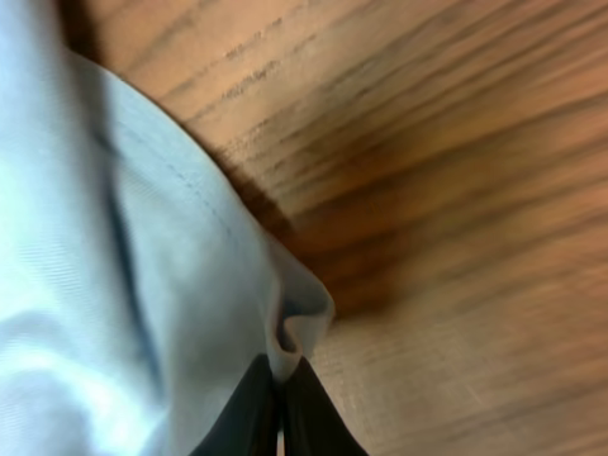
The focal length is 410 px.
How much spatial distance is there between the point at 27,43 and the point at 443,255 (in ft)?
0.36

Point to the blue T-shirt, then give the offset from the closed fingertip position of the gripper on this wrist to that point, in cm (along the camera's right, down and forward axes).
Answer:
(67, 253), offset (-5.5, -2.8, 0.7)

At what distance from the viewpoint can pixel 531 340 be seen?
0.344 ft

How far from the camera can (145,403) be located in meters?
0.11

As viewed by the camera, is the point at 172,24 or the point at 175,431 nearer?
the point at 172,24

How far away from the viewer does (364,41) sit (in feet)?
0.30

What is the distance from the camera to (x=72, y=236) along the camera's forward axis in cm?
10.1

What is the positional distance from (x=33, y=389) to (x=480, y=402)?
126mm

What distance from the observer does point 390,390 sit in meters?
0.11

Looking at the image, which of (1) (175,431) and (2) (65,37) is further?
(1) (175,431)

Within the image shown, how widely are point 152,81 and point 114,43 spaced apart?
1.2 centimetres

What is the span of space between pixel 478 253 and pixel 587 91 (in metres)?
0.04

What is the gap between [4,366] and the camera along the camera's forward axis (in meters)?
0.11

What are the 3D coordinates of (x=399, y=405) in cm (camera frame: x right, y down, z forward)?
(2.5, 4.8, 11.1)

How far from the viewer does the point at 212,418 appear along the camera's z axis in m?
0.11

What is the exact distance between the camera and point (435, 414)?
112 millimetres

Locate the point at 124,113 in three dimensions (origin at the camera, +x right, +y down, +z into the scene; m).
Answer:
(-0.043, -0.028, 0.096)
